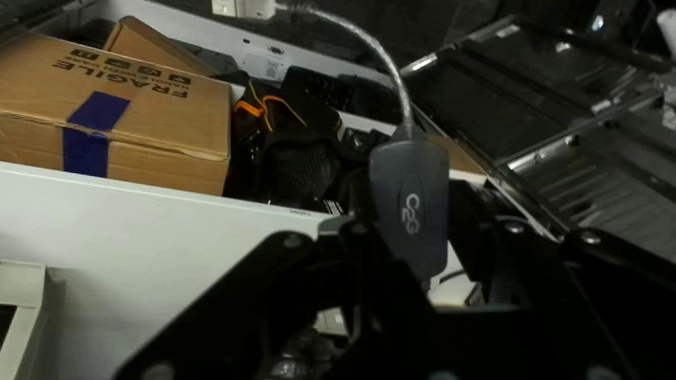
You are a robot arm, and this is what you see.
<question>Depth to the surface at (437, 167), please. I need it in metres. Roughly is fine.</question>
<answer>0.15 m</answer>
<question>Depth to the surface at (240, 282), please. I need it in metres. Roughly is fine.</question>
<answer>0.10 m</answer>
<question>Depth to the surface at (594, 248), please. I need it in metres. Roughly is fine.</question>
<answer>0.11 m</answer>
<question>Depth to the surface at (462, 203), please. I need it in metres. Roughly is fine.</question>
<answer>0.15 m</answer>
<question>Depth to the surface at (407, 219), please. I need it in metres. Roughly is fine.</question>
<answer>0.15 m</answer>
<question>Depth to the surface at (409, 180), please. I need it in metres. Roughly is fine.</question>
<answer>0.15 m</answer>
